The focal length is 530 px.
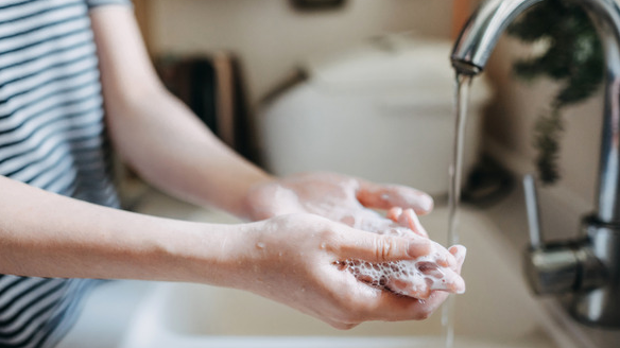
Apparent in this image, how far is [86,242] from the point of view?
1.20ft

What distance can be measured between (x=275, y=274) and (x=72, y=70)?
1.28 feet

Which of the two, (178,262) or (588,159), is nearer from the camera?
(178,262)

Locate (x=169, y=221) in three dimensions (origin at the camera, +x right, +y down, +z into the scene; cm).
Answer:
(-10, 3, 38)

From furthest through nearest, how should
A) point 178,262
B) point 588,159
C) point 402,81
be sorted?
point 402,81 → point 588,159 → point 178,262

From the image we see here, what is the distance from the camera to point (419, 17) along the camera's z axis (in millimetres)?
1320

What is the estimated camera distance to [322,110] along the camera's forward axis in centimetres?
95

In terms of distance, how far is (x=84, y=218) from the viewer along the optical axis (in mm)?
372

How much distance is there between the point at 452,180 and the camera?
52 cm

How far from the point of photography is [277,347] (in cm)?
59

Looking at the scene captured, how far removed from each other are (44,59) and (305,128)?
50cm

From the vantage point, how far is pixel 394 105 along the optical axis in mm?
928

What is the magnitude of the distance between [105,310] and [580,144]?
0.68 metres

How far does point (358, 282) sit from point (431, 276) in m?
0.05

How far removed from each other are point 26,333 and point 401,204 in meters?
0.38

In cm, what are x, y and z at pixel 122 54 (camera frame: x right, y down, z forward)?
(-24, -15, 66)

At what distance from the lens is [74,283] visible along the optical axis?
1.91 feet

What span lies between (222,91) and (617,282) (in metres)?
0.81

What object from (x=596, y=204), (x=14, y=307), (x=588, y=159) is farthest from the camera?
(x=588, y=159)

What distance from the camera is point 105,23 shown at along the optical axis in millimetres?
648

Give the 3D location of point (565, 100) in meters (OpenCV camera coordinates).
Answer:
(0.29, -0.08, 0.62)

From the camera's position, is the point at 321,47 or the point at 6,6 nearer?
the point at 6,6

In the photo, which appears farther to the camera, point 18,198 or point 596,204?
point 596,204
